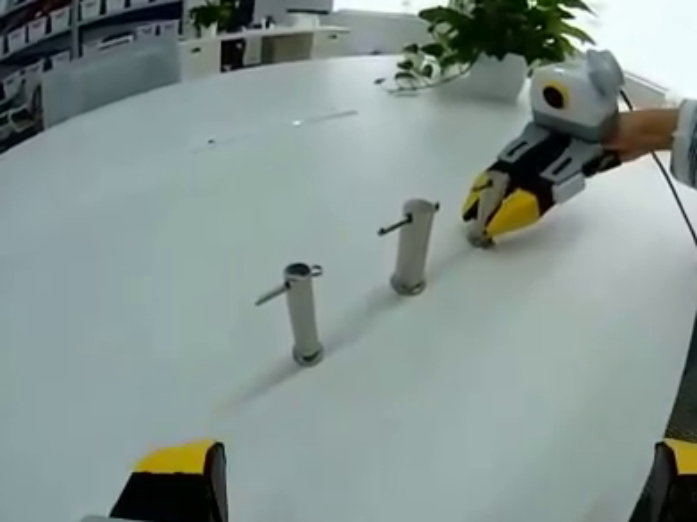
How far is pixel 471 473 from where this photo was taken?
6.26 inches

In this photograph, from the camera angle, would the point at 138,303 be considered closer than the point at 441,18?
Yes

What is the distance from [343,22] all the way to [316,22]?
0.43 metres

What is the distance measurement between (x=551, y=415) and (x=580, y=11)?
103.08 inches

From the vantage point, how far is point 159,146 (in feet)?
1.63

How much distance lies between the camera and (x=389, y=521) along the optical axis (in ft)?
0.47

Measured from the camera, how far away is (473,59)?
69.9 cm

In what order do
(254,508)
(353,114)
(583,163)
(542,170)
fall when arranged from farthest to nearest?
1. (353,114)
2. (542,170)
3. (583,163)
4. (254,508)

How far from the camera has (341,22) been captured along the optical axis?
3.45 meters

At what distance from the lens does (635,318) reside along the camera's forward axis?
24.2 cm

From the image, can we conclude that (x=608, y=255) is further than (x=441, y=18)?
No

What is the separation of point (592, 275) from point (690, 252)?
8.56 inches

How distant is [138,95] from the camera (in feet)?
2.72

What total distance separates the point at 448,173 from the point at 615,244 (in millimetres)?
210

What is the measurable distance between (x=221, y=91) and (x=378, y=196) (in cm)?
60.1

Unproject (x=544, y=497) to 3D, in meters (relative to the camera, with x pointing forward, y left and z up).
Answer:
(0.143, -0.092, -0.120)

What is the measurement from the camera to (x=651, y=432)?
0.16 m

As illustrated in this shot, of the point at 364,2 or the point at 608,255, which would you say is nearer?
the point at 608,255

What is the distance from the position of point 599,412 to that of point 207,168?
1.495ft

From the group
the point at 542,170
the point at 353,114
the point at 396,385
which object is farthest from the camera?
the point at 353,114

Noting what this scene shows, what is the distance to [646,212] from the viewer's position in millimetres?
401

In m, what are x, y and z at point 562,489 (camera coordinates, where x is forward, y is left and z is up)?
(0.145, -0.104, -0.118)

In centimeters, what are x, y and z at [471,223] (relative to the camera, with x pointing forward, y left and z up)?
(33.7, -11.3, 3.6)
